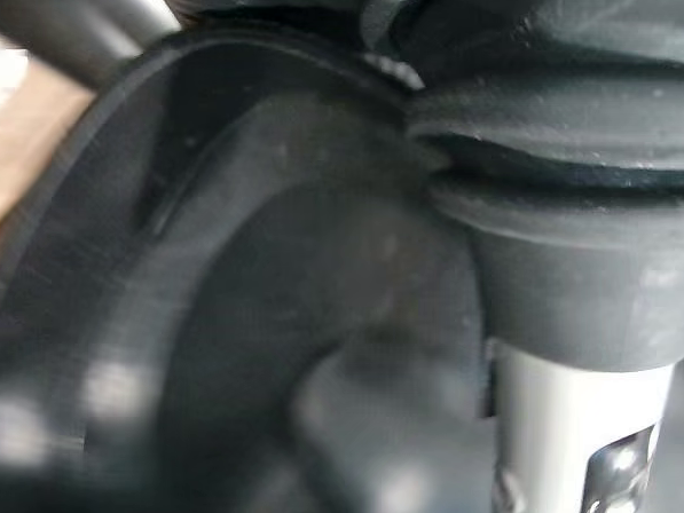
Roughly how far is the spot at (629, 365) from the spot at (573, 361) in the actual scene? 9 millimeters.
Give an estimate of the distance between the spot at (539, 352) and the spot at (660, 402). 25 millimeters.
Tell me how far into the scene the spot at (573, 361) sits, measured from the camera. 64 millimeters.
